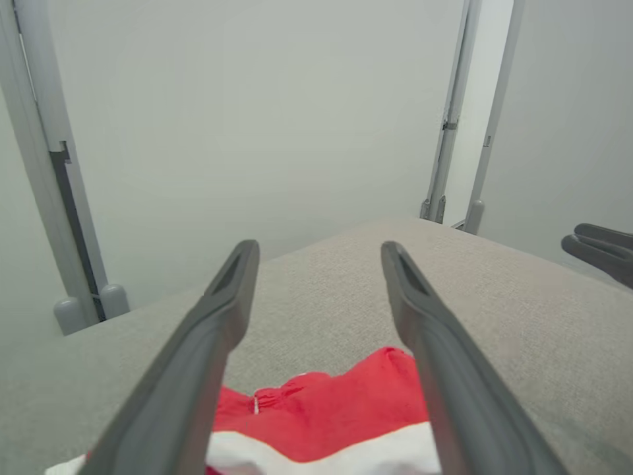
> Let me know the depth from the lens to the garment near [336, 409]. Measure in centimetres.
18.7 cm
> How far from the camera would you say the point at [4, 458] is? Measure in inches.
8.1 in
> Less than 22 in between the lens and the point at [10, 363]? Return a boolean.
True
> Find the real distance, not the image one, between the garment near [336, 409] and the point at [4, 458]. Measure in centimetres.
22.0 cm
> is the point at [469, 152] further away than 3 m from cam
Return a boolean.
False
